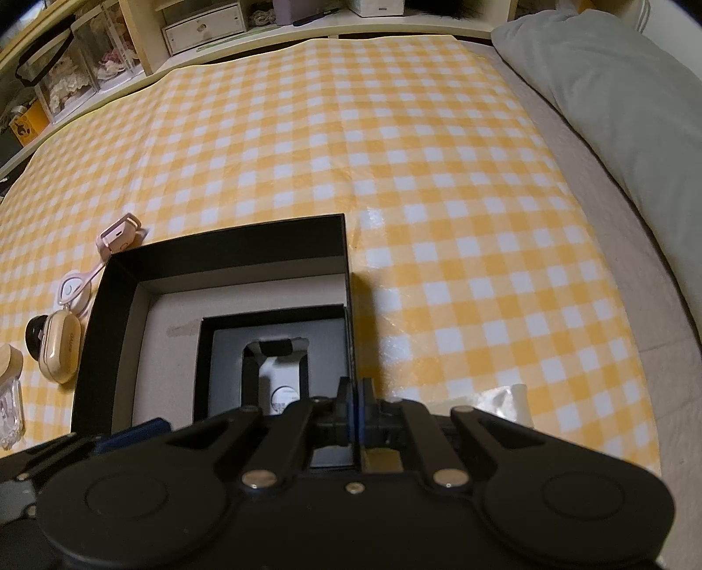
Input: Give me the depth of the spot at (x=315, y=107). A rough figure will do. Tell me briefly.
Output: Estimated at 37 centimeters.
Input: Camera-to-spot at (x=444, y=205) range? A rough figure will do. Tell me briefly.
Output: I'd estimate 30 centimeters.
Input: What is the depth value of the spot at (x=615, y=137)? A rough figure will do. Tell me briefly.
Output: It's about 29 centimeters away.
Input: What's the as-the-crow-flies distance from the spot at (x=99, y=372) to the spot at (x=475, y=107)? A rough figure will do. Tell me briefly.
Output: Straight line: 51 centimeters.
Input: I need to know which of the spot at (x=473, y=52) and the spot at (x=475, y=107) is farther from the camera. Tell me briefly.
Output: That's the spot at (x=473, y=52).
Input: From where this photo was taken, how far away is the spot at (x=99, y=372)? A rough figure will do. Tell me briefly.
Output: It's about 19 centimeters away.
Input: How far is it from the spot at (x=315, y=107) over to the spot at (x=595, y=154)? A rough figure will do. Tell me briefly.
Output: Roughly 40 centimeters.
